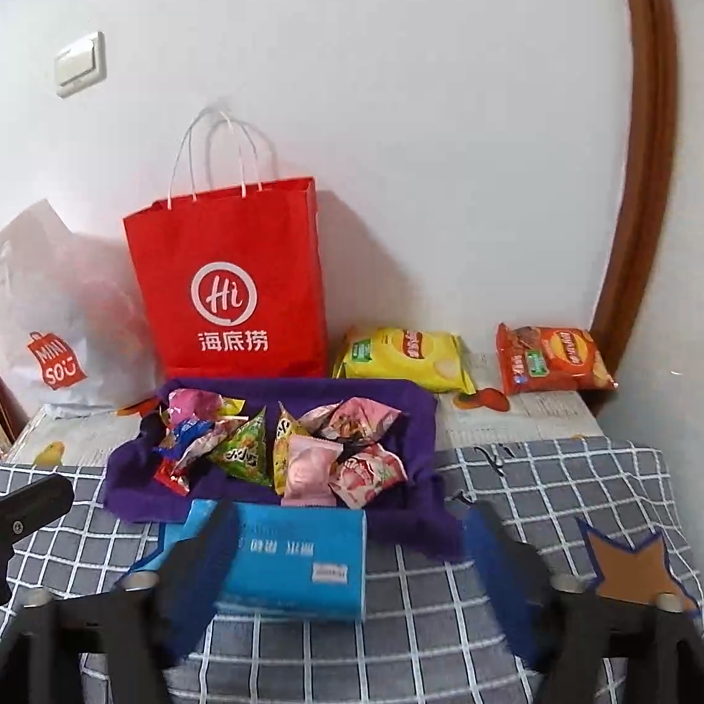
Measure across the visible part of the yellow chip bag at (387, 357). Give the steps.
Physical size ≈ 16.6 cm
Edges: (342, 353), (462, 364)
Size in the image = √((462 − 342)² + (364 − 353)²) = 121 px
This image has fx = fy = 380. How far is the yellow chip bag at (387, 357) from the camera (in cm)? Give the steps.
Depth = focal length × physical size / size in the image = 380 × 16.6 / 121 = 52.1 cm
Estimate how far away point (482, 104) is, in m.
0.35
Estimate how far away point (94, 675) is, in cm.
21.0
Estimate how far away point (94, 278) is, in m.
0.40
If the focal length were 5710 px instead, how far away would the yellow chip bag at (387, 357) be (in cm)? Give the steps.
Depth = focal length × physical size / size in the image = 5710 × 16.6 / 121 = 783.4 cm
